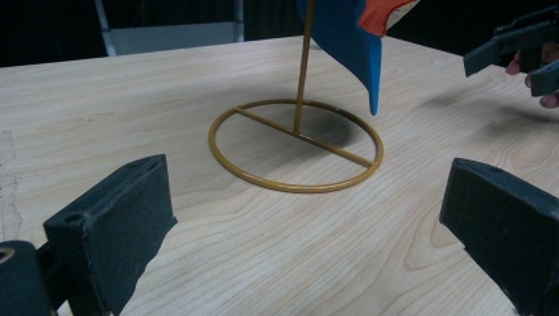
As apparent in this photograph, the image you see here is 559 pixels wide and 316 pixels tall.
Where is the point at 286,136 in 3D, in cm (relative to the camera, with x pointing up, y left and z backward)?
(2.1, -0.7, -27.1)

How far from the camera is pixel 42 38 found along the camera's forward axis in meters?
1.260

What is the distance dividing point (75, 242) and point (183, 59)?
0.436m

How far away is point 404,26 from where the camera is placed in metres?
1.385

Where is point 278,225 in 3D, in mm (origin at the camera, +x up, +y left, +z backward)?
(-43, 0, -181)

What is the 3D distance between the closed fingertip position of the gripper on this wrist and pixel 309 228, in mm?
78

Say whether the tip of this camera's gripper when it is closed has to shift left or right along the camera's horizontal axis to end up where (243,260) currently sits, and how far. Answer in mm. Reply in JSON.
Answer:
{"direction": "left", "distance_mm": 30}

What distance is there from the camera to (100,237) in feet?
0.190

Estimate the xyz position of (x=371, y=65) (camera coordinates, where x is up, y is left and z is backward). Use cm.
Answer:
(6.7, -6.6, -20.6)

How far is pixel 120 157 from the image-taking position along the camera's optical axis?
229 millimetres

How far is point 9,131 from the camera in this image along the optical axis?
249 millimetres

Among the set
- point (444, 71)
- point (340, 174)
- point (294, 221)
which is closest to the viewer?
point (294, 221)

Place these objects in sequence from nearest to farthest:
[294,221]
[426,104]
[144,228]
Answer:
[144,228] < [294,221] < [426,104]

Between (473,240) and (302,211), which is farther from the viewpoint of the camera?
(302,211)

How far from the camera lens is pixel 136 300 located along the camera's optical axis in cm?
13.7

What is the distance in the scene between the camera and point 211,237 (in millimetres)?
170

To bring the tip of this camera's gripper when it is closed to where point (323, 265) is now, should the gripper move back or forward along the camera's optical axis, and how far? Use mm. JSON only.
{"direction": "forward", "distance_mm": 47}

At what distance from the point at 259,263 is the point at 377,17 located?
160mm

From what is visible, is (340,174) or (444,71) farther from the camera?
(444,71)

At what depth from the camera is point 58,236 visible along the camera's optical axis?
0.054m

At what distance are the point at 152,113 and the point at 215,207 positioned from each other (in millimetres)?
155

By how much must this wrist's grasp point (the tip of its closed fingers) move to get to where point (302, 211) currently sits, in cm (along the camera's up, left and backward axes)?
(-2.8, -0.6, -8.0)

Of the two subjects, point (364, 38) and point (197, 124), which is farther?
point (197, 124)

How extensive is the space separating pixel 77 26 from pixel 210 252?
64.15 inches

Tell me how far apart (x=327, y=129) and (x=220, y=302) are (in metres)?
0.194

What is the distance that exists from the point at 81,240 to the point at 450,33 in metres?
1.462

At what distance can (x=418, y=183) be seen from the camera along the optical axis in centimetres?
22.6
